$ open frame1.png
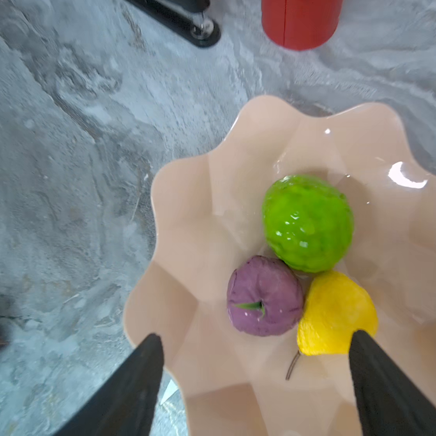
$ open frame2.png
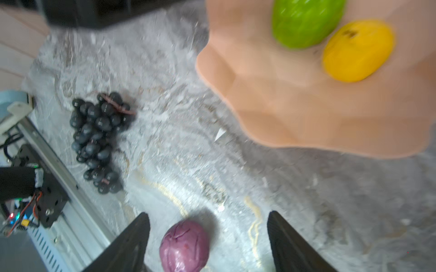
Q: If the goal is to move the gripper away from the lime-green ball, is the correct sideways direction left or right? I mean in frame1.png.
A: Left.
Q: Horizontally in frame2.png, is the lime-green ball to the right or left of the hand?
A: Right.
